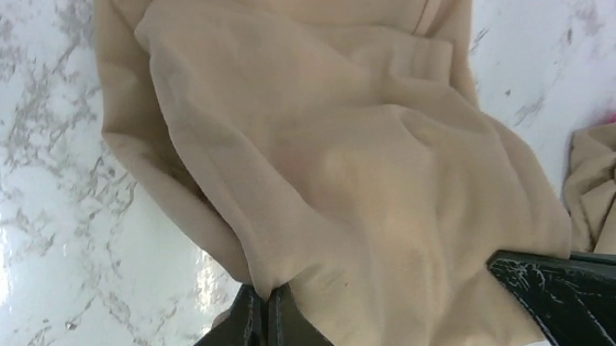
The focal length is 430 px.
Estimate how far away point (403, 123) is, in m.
0.218
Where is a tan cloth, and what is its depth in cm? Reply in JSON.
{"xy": [292, 111], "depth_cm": 23.4}
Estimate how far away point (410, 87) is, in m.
0.263
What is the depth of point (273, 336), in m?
0.097
